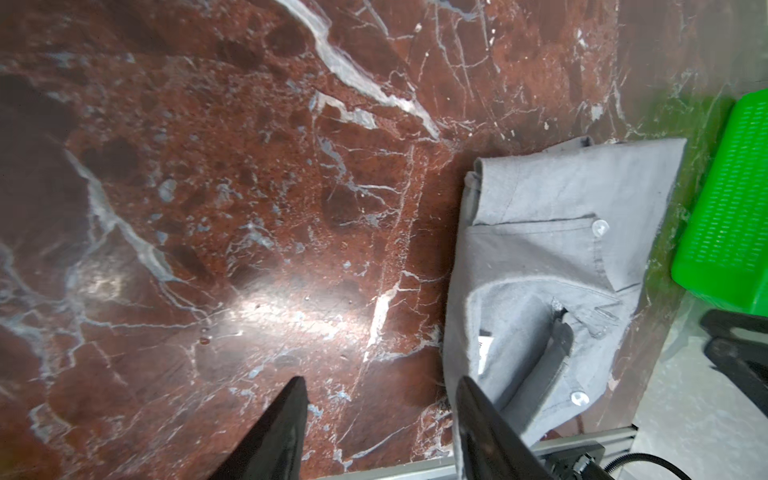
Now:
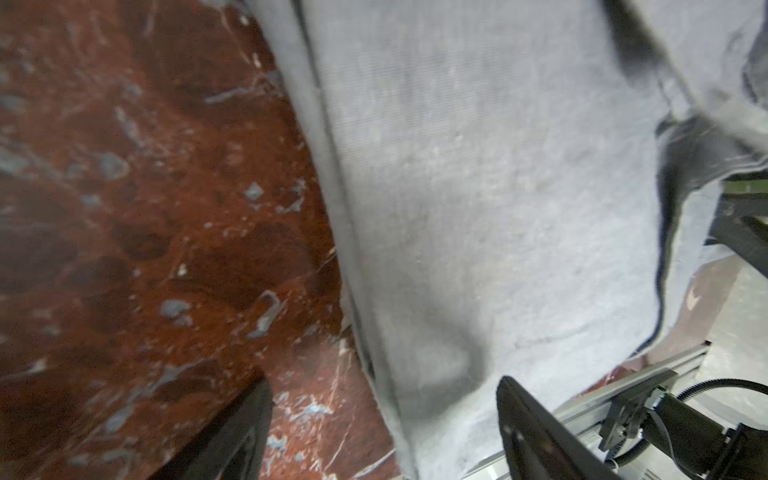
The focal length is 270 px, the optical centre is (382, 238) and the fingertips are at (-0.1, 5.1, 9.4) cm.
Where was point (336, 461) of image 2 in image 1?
[344, 439]
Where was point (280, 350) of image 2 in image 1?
[335, 350]
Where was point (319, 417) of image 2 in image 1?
[343, 401]
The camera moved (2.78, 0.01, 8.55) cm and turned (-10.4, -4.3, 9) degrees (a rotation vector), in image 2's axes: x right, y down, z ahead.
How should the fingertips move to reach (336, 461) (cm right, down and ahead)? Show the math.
In image 1: (344, 439)
Lens distortion: small
With the camera's turn undone = (344, 439) rotated by (10.4, 4.3, -9) degrees = (392, 372)
Disparity in y = 372 - 461 = -89 px
Pixels from centre = 372 - 238 = 134 px
Depth = (focal length × move down - pixels from centre × move ahead) / disparity = (270 × 0.01 - 134 × 8.55) / (-89) = (2.7 - 1145.7) / (-89) = -1143 / (-89) = 12.8 cm
Right of the camera ≈ -2.2 cm
Down from the camera ≈ 9.9 cm
Offset = (right, down, depth) - fingertips = (-2.2, 9.9, 12.8) - (-0.1, 5.1, 9.4) = (-2.1, 4.8, 3.4) cm
Would closing now pinch that exact spot? no
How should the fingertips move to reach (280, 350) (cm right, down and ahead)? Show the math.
In image 1: (335, 350)
Lens distortion: small
With the camera's turn undone = (335, 350) rotated by (10.4, 4.3, -9) degrees = (371, 300)
Disparity in x = 371 - 280 = 91 px
Pixels from centre = 371 - 382 = -11 px
Depth = (focal length × move right - pixels from centre × move ahead) / disparity = (270 × 2.78 - (-11) × 8.55) / 91 = (750.6 - (-94.05)) / 91 = 844.65 / 91 = 9.3 cm
Right of the camera ≈ -3.5 cm
Down from the camera ≈ 3.6 cm
Offset = (right, down, depth) - fingertips = (-3.5, 3.6, 9.3) - (-0.1, 5.1, 9.4) = (-3.4, -1.5, -0.1) cm
Would closing now pinch that exact spot? maybe
